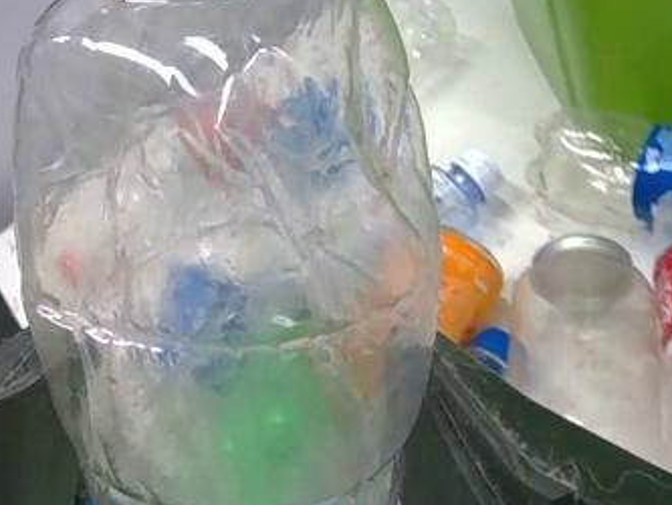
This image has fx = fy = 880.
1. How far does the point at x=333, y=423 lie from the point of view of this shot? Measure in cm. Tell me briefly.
Looking through the camera, the point at x=333, y=423 is about 10.4 cm away.
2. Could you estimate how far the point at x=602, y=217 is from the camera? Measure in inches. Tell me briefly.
The point at x=602, y=217 lies at roughly 21.4 in from the camera.
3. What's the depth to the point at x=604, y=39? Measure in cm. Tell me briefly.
The point at x=604, y=39 has a depth from the camera of 51.2 cm.
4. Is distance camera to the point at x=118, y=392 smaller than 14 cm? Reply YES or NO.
YES
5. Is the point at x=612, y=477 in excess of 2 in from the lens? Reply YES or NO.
YES
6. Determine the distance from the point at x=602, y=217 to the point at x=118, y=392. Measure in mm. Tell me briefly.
The 3D distance between the point at x=602, y=217 and the point at x=118, y=392 comes to 481 mm.
